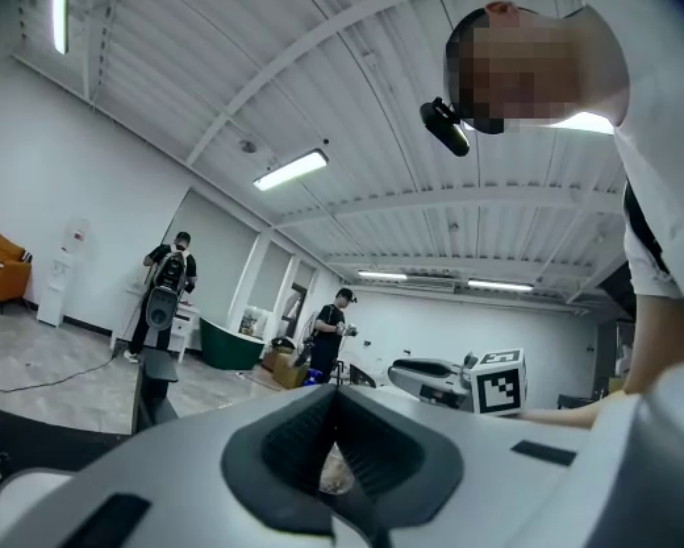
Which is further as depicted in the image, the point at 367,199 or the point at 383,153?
the point at 367,199

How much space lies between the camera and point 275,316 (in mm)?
4238

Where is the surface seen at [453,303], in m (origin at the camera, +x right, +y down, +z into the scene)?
(2.453, 0.619, 4.042)

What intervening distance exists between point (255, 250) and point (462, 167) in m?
3.60

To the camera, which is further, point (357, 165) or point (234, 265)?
point (234, 265)

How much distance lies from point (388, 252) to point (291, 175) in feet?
8.46

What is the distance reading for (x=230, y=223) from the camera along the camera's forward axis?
3331mm

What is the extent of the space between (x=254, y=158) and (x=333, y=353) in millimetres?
2730

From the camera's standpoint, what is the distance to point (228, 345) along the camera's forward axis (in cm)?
269.8

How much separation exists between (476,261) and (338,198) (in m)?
2.61

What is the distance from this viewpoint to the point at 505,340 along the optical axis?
10.779 feet

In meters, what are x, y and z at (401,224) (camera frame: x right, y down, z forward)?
(0.941, -0.785, 3.058)

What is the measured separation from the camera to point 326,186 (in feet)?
8.81

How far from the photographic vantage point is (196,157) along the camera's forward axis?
7.302 feet

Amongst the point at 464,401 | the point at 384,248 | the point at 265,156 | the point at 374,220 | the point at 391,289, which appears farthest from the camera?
the point at 391,289

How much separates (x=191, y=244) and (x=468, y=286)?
17.714 feet

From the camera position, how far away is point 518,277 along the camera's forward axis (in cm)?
301.7

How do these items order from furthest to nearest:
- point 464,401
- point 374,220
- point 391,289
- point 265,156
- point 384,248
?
point 391,289 → point 384,248 → point 374,220 → point 265,156 → point 464,401

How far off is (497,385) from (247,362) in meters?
3.66

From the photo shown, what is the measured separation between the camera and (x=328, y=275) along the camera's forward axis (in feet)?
16.91

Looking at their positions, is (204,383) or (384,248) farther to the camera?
(384,248)

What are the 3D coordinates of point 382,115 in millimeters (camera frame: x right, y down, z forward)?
(366, -1435, 1546)

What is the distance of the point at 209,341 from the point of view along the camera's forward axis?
260.6cm
